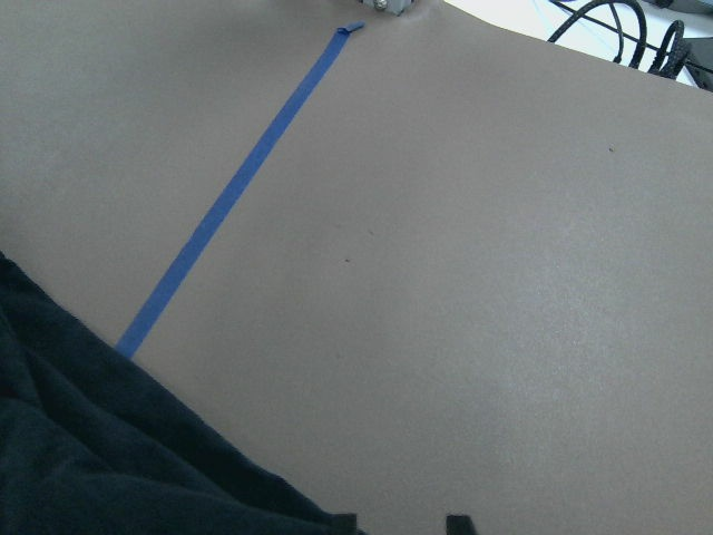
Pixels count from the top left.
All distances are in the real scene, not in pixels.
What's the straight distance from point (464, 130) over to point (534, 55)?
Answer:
3.5 inches
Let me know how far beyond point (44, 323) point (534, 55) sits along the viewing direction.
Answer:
4.3 inches
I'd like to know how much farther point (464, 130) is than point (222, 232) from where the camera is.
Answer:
1.6 inches
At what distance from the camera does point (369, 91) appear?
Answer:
12.7 inches
